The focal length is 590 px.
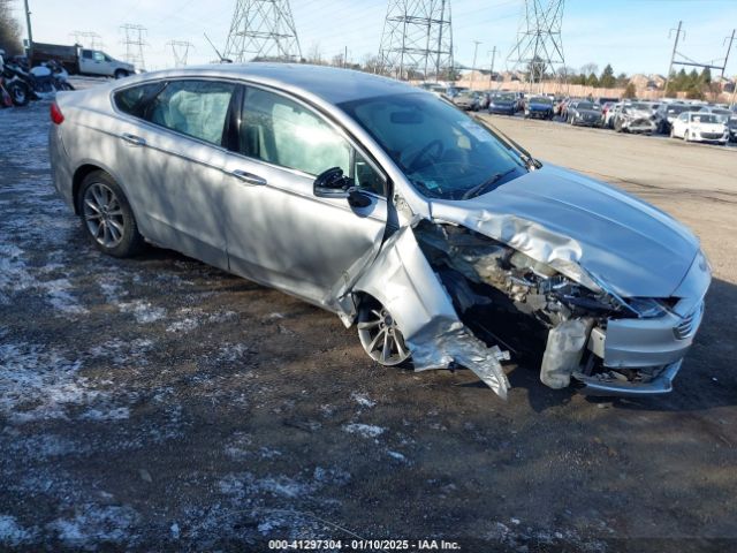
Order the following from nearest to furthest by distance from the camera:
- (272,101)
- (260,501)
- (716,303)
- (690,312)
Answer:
(260,501) → (690,312) → (272,101) → (716,303)

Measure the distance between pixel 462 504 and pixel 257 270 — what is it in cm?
222

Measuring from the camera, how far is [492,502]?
2670mm

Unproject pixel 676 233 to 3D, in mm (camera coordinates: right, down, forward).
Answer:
(2018, -283, 3840)

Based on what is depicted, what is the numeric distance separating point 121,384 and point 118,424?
15.6 inches

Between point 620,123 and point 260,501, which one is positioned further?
point 620,123

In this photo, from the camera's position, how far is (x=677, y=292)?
126 inches

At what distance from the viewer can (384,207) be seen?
11.6 feet

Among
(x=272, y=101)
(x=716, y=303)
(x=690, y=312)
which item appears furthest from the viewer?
(x=716, y=303)

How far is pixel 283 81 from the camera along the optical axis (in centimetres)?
409

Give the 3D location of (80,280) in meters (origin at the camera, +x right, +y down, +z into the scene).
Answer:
(-2.30, 0.03, 4.68)

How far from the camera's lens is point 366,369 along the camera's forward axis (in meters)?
3.74

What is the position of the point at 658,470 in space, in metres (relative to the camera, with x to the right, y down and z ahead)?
(1.49, 1.00, 3.01)

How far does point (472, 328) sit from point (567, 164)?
1214cm

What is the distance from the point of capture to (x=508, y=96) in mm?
49156

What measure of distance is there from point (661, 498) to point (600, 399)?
0.85m

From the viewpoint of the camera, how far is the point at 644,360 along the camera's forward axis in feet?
10.3

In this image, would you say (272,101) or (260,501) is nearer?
(260,501)

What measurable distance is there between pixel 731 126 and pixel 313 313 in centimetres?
3306

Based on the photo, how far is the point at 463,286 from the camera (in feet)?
11.4

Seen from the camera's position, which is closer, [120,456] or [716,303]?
[120,456]

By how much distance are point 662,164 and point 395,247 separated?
15579mm

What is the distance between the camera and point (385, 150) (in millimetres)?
3658
